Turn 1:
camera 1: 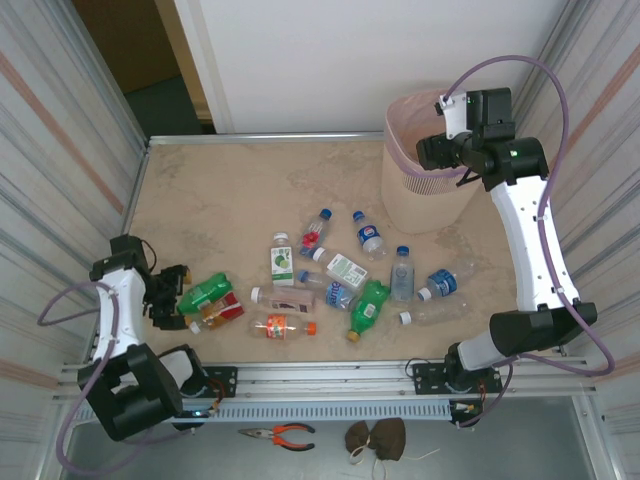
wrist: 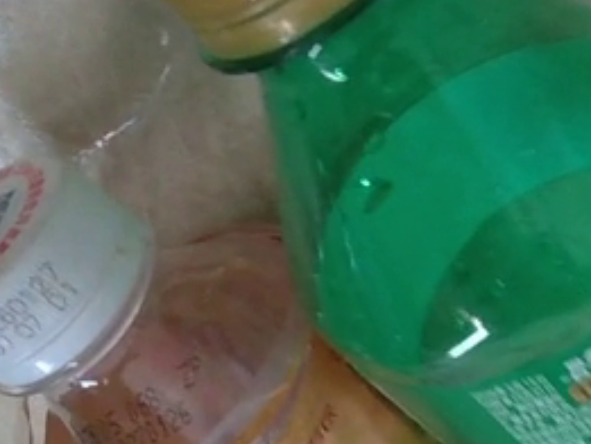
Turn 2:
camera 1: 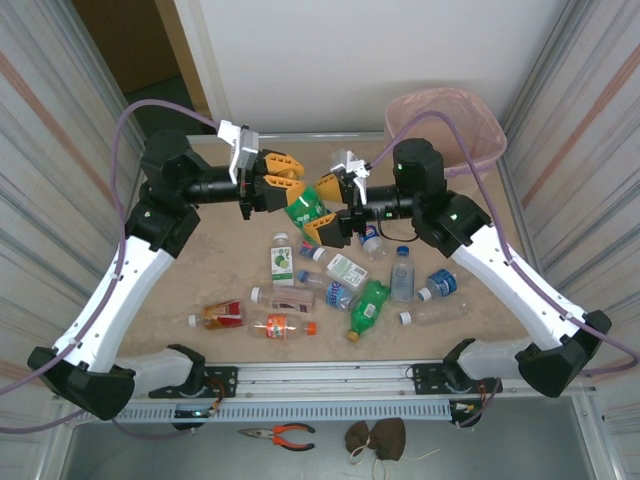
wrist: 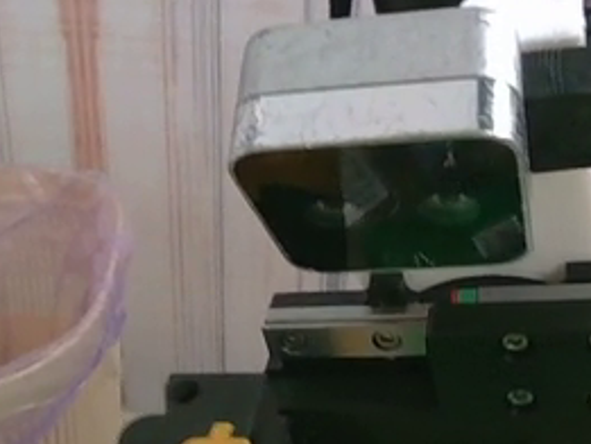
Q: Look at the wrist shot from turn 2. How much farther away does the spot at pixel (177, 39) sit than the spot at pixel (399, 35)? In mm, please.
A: 635 mm
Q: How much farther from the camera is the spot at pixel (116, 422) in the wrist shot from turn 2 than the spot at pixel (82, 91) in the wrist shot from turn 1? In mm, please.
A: 359 mm
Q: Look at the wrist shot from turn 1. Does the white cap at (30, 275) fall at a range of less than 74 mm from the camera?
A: no
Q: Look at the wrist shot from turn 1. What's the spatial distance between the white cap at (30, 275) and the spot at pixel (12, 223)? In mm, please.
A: 9 mm
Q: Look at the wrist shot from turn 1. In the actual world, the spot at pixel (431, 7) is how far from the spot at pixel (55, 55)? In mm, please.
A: 70 mm
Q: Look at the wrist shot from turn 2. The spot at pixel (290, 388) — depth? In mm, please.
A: 185 mm
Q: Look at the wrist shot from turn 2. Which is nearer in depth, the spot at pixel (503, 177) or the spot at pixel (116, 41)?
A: the spot at pixel (503, 177)
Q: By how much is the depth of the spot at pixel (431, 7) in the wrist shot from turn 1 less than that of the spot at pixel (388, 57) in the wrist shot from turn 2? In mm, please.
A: 28 mm
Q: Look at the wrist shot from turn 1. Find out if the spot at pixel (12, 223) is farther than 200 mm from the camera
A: no
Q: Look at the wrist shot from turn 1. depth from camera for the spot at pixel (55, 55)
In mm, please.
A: 142 mm
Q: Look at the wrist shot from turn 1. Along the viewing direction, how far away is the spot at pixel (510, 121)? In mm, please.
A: 96 mm
